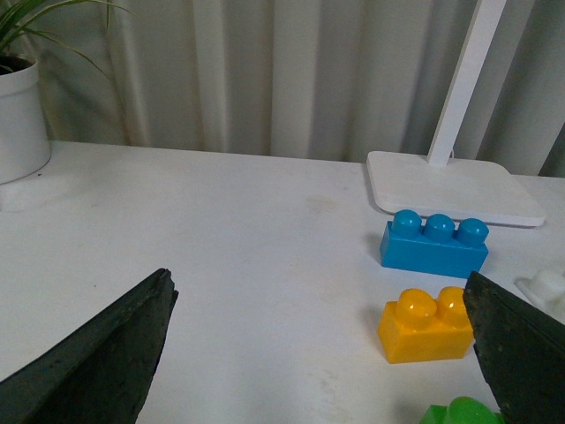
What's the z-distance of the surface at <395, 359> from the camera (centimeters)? 27.7 centimetres
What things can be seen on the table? Toy blocks, a potted plant, a white stand
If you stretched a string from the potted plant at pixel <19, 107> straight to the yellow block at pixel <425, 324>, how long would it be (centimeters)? 55.5 centimetres
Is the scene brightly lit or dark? Brightly lit
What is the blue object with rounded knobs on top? A toy building block
